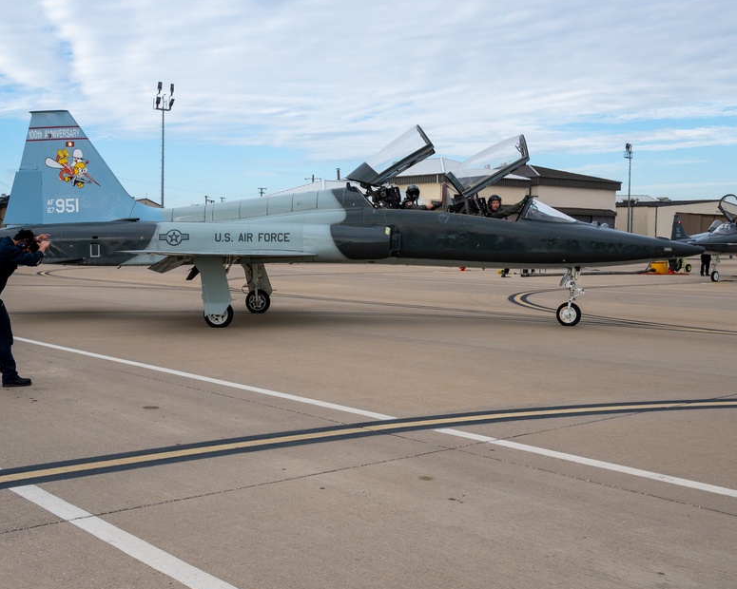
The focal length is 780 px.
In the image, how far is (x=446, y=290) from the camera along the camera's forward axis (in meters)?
23.0

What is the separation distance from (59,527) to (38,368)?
5631 mm

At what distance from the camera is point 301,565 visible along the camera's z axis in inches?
150

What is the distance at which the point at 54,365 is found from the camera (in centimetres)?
960

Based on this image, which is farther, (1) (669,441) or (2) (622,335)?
(2) (622,335)

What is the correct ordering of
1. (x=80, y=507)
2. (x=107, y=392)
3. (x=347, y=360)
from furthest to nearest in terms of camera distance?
1. (x=347, y=360)
2. (x=107, y=392)
3. (x=80, y=507)

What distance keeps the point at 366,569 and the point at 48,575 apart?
1474mm

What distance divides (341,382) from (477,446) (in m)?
2.84

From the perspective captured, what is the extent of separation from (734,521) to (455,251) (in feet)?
31.2

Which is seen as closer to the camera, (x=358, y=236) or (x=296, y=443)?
(x=296, y=443)

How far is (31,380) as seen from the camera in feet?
27.9

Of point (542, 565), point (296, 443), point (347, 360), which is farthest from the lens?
point (347, 360)

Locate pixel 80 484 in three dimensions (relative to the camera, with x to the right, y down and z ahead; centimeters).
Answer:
(-181, 120, 497)

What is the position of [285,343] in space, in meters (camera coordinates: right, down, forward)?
(-1.22, 0.72, 11.62)

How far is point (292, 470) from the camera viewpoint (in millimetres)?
5309

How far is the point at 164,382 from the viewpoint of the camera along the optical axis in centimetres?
850

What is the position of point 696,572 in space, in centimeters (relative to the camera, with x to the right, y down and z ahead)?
(157, 133, 375)

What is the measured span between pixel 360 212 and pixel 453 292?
891 centimetres

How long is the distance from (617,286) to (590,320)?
11.5m

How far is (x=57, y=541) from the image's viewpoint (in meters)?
4.06

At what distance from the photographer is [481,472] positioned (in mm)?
5313

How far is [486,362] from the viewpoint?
10.1 meters

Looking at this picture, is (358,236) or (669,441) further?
(358,236)
